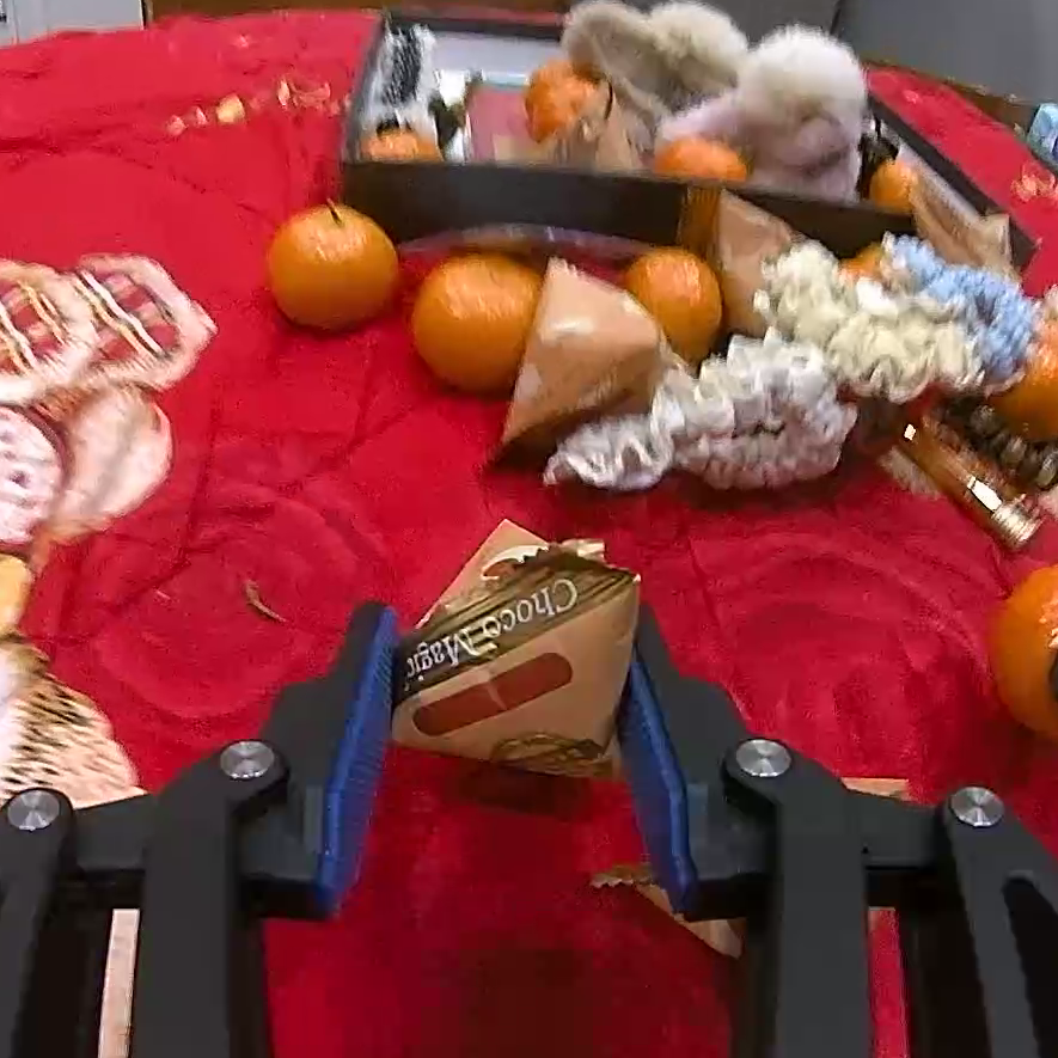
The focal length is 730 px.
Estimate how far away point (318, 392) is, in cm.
20.7
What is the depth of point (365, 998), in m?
0.100
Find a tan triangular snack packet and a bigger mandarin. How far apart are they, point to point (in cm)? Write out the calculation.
Tan triangular snack packet: pixel (593, 358), depth ≈ 17.6 cm
Bigger mandarin: pixel (474, 309), depth ≈ 20.1 cm
Difference in the image plane ≈ 3.4 cm
Depth difference = 20.1 - 17.6 = 2.5 cm
Distance = √(difference in the image plane² + depth difference²) = √(3.4² + 2.5²) = 4.2 cm
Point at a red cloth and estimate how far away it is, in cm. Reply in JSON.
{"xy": [487, 1004], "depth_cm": 10.1}
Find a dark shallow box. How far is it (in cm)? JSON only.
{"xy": [414, 201], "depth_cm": 24.5}
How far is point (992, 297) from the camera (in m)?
0.210
